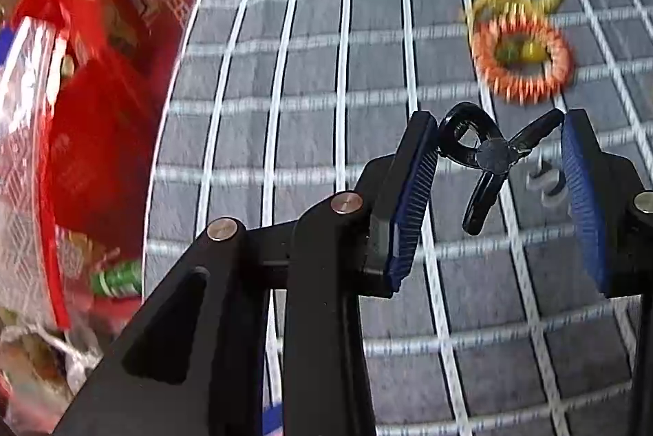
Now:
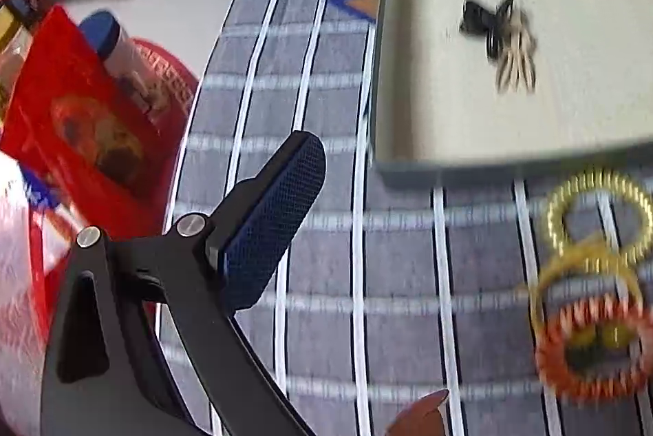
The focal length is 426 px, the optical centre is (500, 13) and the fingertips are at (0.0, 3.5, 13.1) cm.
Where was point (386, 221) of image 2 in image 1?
out of view
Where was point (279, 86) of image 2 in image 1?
out of view
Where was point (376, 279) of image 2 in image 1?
[358, 19]
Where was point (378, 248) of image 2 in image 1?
[361, 2]
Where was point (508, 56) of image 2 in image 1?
out of view
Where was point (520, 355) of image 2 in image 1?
[462, 66]
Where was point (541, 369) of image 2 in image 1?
[477, 69]
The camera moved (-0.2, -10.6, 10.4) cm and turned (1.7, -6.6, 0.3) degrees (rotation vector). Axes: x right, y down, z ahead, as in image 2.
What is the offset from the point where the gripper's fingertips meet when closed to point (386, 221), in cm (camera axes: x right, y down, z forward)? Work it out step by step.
In image 1: out of view, so can't triangulate
Estimated depth ≈ 17.9 cm
Right of the camera ≈ -5.4 cm
Down from the camera ≈ 9.8 cm
Offset = (right, down, depth) − fingertips = (-5.4, 9.8, 17.9) − (0.0, 3.5, 13.1) = (-5.4, 6.3, 4.8) cm
Between the fingers? no
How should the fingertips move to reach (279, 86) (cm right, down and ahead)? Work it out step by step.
In image 1: out of view, so can't triangulate
Estimated depth ≈ 22.9 cm
Right of the camera ≈ -13.3 cm
Down from the camera ≈ 4.4 cm
Offset = (right, down, depth) − fingertips = (-13.3, 4.4, 22.9) − (0.0, 3.5, 13.1) = (-13.3, 0.9, 9.8) cm
Between the fingers? no
